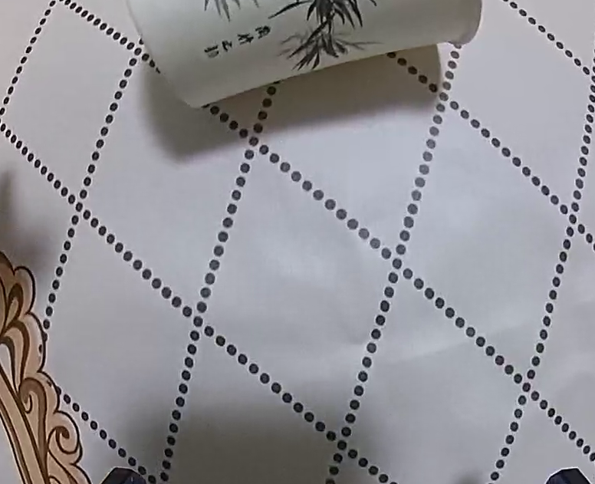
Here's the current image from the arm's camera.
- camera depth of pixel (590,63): 13cm
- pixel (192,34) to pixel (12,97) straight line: 8cm
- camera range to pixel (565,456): 12cm
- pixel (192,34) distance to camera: 10cm
